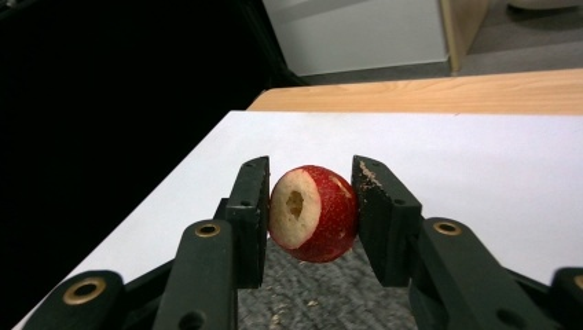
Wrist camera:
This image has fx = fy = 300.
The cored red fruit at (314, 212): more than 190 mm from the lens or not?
No.
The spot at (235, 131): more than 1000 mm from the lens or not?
No.
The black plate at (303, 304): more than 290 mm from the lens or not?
No.
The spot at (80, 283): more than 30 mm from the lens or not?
Yes.
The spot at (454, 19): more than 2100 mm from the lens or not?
No.
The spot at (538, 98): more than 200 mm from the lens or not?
Yes.
